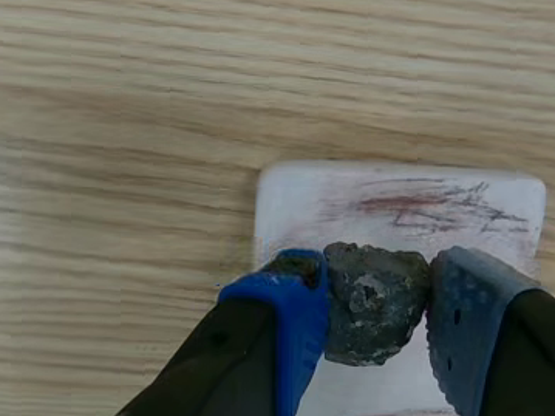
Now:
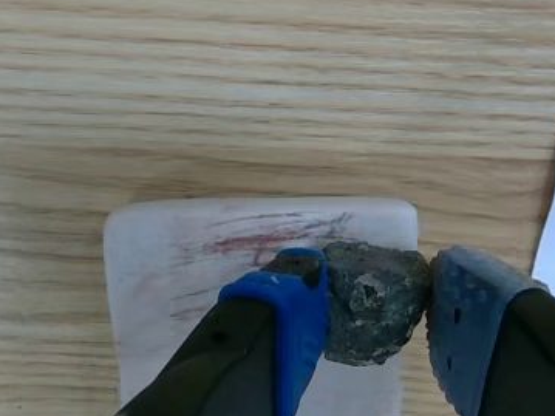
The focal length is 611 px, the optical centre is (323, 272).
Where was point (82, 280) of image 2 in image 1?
[224, 231]
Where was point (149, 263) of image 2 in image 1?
[297, 217]
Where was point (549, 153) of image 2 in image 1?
out of view
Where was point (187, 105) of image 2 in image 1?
[343, 73]
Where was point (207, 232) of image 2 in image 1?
[355, 192]
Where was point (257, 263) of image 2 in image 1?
[395, 224]
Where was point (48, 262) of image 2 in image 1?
[193, 211]
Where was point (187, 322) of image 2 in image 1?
hidden
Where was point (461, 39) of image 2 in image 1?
out of view
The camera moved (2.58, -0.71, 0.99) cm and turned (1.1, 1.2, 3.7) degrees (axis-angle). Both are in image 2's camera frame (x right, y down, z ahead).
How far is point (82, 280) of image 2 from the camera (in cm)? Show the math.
Same point in image 1: (224, 231)
Lens distortion: small
Without the rotation = (224, 231) rotated by (-1.1, -1.2, -3.7) degrees = (209, 250)
Shift in x = 209 - 82 = 127 px
Pixels from centre = 209 - 323 = -114 px
Depth = (focal length × move right - pixels from centre × move ahead) / shift = (611 × 2.58 - (-114) × 0.99) / 127 = (1576.38 - (-112.86)) / 127 = 1689.24 / 127 = 13.3 cm
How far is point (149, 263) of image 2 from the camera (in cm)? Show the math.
Same point in image 1: (297, 217)
Lens distortion: small
Without the rotation = (297, 217) rotated by (-1.1, -1.2, -3.7) degrees = (281, 231)
Shift in x = 281 - 149 = 132 px
Pixels from centre = 281 - 323 = -42 px
Depth = (focal length × move right - pixels from centre × move ahead) / shift = (611 × 2.58 - (-42) × 0.99) / 132 = (1576.38 - (-41.58)) / 132 = 1617.96 / 132 = 12.3 cm
